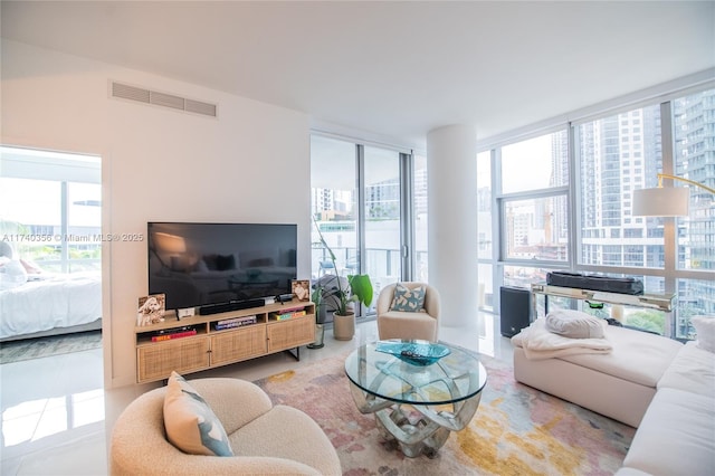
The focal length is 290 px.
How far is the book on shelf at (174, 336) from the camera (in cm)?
244.3
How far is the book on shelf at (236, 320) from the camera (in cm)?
277.5
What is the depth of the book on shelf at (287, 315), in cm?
303.3
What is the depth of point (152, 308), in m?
2.45
